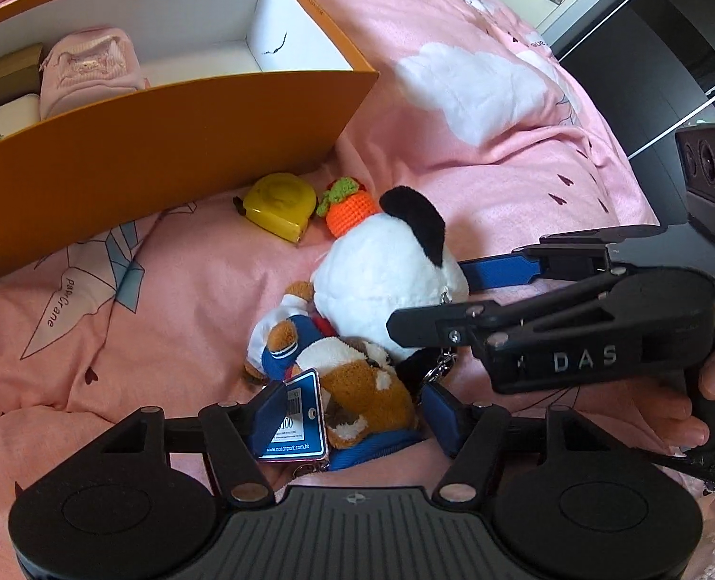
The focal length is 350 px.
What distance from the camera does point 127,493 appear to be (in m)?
0.049

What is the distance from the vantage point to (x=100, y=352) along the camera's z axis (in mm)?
185

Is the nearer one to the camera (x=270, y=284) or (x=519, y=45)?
(x=270, y=284)

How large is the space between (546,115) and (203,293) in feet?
1.186

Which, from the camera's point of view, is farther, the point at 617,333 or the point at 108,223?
the point at 108,223

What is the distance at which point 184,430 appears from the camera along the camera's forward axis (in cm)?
8.5

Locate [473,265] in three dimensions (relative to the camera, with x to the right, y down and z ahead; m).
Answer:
(0.068, -0.015, 0.202)

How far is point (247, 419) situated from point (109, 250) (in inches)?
7.46

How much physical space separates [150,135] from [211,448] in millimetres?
168

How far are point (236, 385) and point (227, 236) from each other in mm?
107

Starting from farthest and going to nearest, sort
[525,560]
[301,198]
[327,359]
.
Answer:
[301,198], [327,359], [525,560]

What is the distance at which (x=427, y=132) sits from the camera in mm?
292

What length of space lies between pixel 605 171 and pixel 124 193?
1.462 feet

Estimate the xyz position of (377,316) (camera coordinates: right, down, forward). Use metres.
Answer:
(0.010, 0.013, 0.174)

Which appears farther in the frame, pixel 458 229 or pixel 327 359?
pixel 458 229

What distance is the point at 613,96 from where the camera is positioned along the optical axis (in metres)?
1.367

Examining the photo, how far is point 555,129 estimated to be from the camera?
300mm

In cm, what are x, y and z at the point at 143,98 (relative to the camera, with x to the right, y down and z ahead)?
(-10.3, -9.5, 13.1)

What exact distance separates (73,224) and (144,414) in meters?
0.179

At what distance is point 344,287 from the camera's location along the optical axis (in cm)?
18.3

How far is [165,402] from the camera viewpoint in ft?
0.617

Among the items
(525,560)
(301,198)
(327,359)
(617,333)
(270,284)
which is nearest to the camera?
(525,560)

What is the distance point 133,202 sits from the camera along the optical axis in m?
0.200
